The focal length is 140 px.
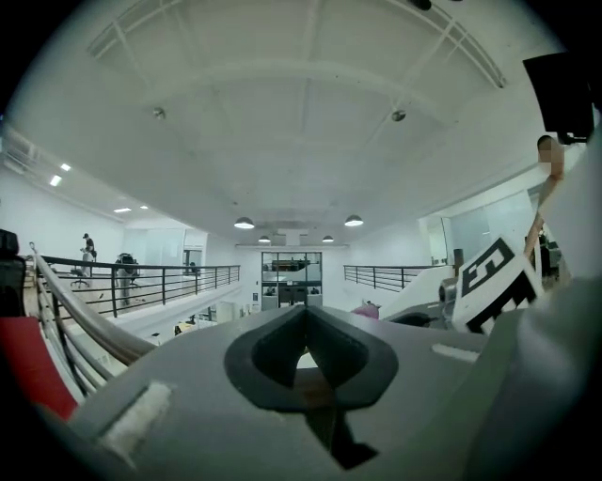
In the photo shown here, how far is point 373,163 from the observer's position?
124.22 inches

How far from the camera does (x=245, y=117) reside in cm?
197.3

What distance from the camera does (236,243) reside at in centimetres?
718.3

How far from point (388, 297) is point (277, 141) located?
519.6 cm

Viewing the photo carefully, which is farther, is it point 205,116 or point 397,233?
point 397,233

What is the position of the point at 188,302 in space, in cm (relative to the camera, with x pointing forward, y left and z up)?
(277.5, 285.1, -169.4)

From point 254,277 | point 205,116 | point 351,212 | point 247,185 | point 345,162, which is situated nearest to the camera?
point 205,116

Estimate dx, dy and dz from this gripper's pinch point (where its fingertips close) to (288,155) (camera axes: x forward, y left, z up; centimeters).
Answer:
(290.1, 35.5, 188.3)

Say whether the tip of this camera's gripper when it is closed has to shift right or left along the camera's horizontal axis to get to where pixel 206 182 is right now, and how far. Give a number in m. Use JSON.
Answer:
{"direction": "left", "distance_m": 2.709}

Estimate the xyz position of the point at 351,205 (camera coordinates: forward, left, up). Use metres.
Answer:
(5.171, -1.808, 1.129)

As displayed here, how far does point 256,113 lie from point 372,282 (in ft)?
19.57

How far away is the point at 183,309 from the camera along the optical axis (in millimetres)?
2545

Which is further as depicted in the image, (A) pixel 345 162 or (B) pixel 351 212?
(B) pixel 351 212

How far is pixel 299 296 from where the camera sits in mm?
7659

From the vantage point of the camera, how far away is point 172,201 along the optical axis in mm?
2449

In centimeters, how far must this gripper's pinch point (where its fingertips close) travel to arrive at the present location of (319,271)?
833.2

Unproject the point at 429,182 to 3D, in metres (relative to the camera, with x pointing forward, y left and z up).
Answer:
(2.338, -2.671, 1.114)

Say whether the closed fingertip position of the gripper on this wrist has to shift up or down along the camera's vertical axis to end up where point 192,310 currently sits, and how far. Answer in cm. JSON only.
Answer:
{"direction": "down", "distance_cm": 189.8}

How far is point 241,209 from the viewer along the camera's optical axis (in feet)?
17.27

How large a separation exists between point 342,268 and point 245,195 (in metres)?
6.33

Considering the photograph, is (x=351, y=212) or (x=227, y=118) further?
(x=351, y=212)

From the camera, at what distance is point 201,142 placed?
2.27 m

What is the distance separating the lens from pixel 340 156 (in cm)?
302.7

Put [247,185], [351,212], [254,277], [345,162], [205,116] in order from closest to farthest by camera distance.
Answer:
[205,116] < [345,162] < [247,185] < [351,212] < [254,277]

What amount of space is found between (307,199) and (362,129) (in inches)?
117.42

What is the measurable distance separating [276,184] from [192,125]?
2.60 metres

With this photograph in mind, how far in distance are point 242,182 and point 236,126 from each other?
1858 millimetres
